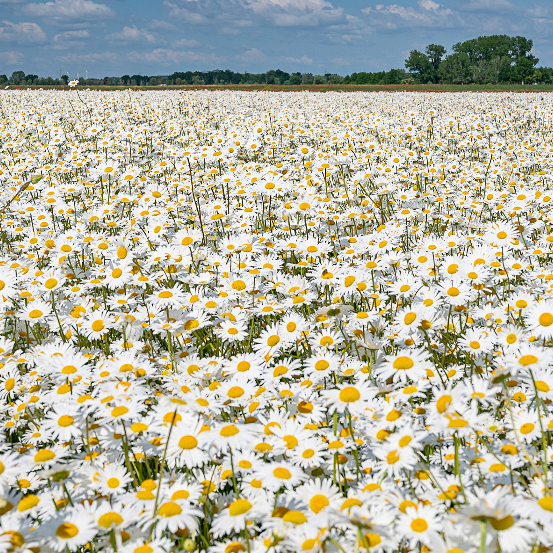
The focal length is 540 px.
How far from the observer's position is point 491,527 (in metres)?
1.82

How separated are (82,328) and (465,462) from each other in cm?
303

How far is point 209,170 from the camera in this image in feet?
28.0

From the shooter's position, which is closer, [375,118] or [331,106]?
[375,118]

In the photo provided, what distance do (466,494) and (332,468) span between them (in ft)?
2.12

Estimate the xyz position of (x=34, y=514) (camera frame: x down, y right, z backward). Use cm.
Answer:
(107, -109, -258)

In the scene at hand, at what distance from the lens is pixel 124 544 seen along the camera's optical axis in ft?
7.61

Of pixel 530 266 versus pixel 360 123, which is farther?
pixel 360 123

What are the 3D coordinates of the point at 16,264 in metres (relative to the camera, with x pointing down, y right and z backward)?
(-0.14, -2.63, -5.54)

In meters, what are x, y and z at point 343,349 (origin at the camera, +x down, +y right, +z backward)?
(0.53, 0.50, -4.01)

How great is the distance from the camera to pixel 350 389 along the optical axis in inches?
117

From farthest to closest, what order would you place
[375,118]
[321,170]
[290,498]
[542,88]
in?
[542,88], [375,118], [321,170], [290,498]

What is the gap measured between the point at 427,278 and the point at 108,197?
210 inches

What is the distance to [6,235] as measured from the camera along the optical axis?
7.40 meters

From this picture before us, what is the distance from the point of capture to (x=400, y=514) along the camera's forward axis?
7.38ft

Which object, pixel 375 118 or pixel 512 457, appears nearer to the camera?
pixel 512 457

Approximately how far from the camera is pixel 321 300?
4892mm

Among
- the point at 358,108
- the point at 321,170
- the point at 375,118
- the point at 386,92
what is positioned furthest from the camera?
the point at 386,92

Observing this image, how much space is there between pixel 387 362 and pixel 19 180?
26.4 ft

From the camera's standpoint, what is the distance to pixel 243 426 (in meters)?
2.79

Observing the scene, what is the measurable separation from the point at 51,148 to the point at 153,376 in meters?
8.66

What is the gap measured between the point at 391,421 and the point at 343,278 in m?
1.86

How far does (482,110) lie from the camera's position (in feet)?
63.8
